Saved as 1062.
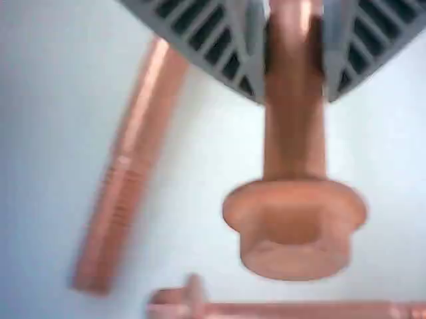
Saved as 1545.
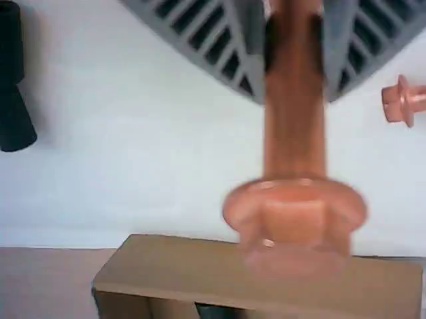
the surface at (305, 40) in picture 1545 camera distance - 8.3cm
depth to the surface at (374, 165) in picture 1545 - 19.0cm
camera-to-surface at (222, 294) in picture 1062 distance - 21.3cm
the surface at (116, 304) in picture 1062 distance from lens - 21.6cm
